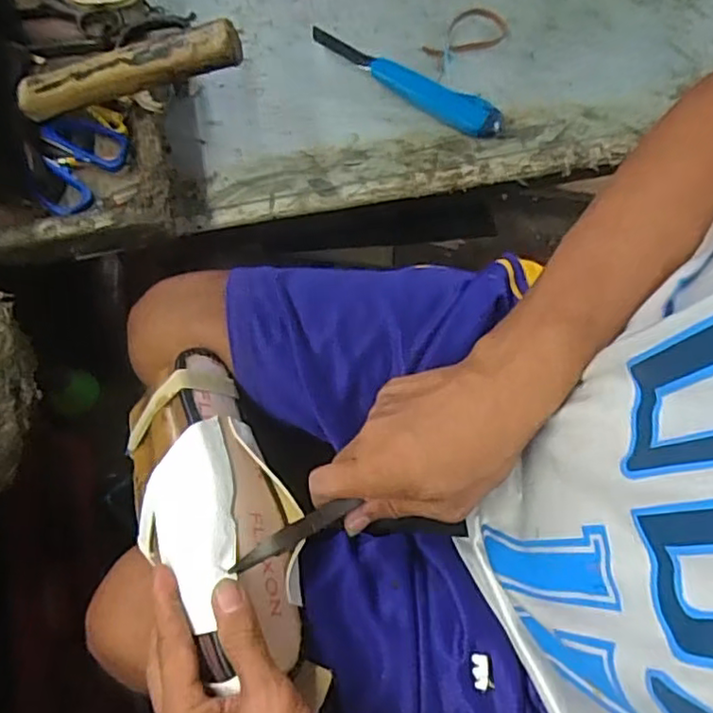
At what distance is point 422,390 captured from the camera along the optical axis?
1.329 feet

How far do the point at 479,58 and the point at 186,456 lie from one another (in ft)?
1.725

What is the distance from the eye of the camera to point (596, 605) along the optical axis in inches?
13.57

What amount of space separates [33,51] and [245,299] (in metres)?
0.329

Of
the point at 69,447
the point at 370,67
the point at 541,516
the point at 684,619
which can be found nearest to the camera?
the point at 684,619

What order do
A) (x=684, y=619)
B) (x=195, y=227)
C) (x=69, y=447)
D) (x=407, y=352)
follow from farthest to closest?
1. (x=69, y=447)
2. (x=195, y=227)
3. (x=407, y=352)
4. (x=684, y=619)

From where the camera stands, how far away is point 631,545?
12.54 inches

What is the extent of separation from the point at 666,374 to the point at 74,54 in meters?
0.548

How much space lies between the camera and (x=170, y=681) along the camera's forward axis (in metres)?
0.343

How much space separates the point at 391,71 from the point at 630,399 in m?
0.460

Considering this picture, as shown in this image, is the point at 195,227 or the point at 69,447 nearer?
the point at 195,227

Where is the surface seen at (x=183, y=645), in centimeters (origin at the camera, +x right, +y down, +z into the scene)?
(-9.9, 16.5, 35.5)

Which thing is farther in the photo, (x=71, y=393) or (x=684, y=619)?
(x=71, y=393)

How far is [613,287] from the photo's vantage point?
0.384 metres

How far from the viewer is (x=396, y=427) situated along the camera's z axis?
387 millimetres

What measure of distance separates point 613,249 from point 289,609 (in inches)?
11.92

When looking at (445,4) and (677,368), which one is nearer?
(677,368)

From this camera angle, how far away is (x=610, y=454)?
33.7cm

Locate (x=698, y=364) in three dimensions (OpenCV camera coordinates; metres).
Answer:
(0.149, 0.004, 0.291)

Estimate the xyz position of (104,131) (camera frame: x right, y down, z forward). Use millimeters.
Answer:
(-233, -207, 566)

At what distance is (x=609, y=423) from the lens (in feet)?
1.139

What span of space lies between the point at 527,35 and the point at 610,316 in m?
0.466

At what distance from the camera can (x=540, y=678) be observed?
41.4cm
